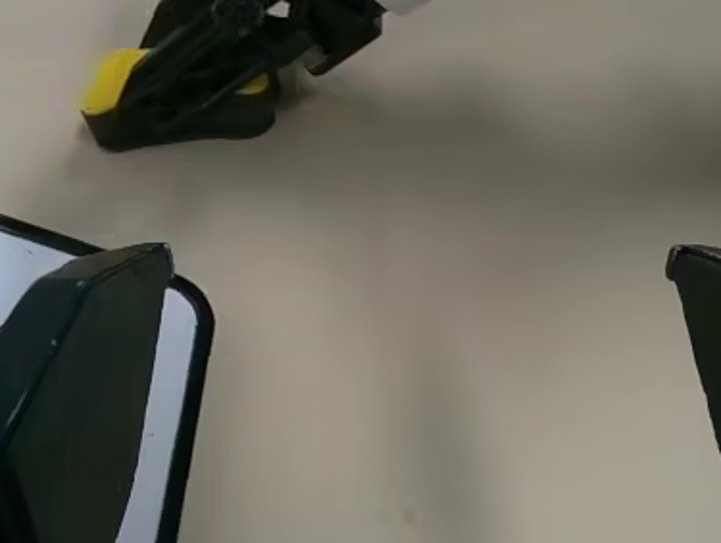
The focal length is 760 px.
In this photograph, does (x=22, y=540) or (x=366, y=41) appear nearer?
(x=22, y=540)

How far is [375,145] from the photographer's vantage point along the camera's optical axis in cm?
26.3

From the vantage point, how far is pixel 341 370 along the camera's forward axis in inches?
8.08

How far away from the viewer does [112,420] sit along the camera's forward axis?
82 millimetres

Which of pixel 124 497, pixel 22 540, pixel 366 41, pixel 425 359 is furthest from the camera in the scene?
pixel 366 41

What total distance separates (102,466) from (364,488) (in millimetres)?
116

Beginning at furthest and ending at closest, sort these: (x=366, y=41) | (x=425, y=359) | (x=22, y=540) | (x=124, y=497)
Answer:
(x=366, y=41) > (x=425, y=359) > (x=124, y=497) > (x=22, y=540)

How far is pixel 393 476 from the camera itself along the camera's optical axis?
0.617 ft

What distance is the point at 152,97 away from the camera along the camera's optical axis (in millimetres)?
258

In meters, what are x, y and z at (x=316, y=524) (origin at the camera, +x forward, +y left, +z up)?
(0.180, 0.010, -0.058)

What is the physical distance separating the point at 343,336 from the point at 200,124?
0.338 ft

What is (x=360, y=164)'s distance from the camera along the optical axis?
0.258 meters

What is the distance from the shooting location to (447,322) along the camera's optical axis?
8.52 inches

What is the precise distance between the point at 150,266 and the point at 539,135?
0.623 feet

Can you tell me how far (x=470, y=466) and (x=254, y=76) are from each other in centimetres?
14.2

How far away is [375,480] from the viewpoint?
0.187m

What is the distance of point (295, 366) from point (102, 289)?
12.9 centimetres

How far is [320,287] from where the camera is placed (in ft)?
0.732

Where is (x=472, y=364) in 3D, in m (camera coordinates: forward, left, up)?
(0.207, -0.030, -0.025)

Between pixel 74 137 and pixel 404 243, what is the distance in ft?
0.453

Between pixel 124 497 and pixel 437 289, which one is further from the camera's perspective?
pixel 437 289

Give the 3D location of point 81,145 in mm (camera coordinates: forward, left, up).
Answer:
(281, 104, 47)
